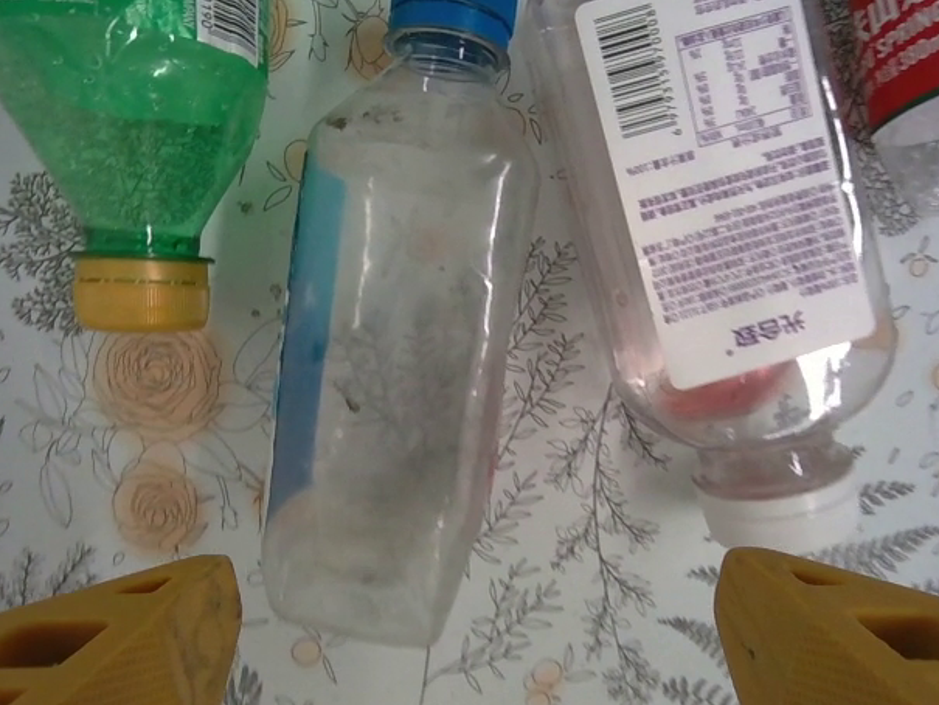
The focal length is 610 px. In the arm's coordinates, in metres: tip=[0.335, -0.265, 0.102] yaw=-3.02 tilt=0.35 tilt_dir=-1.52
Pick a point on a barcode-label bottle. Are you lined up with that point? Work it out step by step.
Barcode-label bottle: pixel (720, 188)
Spot straight below the gripper: (471, 487)
Error right in the picture ≈ 0.060 m
Error up in the picture ≈ 0.069 m
Picture right, in the arm's axes = (cos(yaw), sin(yaw)) = (cos(-3.02), sin(-3.02)) = (-0.993, -0.121)
Picture up, in the arm's axes = (-sin(yaw), cos(yaw)) = (0.121, -0.993)
Move = error right × picture right + error up × picture up = 0.060 × (-0.993, -0.121) + 0.069 × (0.121, -0.993) = (-0.051, -0.076) m
Target = tip + move = (0.335, -0.265) + (-0.051, -0.076) = (0.284, -0.341) m
Length of the move = √((-0.051)² + (-0.076)²) = 0.092 m
Lined up (within 0.02 m)? 0.092 ≥ 0.02, so no
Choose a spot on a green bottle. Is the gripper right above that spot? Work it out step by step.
Green bottle: pixel (123, 111)
Spot straight below the gripper: (471, 487)
Error right in the picture ≈ -0.071 m
Error up in the picture ≈ 0.084 m
Picture right, in the arm's axes = (cos(yaw), sin(yaw)) = (cos(-3.02), sin(-3.02)) = (-0.993, -0.121)
Picture up, in the arm's axes = (-sin(yaw), cos(yaw)) = (0.121, -0.993)
Move = error right × picture right + error up × picture up = -0.071 × (-0.993, -0.121) + 0.084 × (0.121, -0.993) = (0.081, -0.075) m
Target = tip + move = (0.335, -0.265) + (0.081, -0.075) = (0.416, -0.340) m
Length of the move = √(0.081² + (-0.075)²) = 0.110 m
Lined up (within 0.02 m)? 0.110 ≥ 0.02, so no
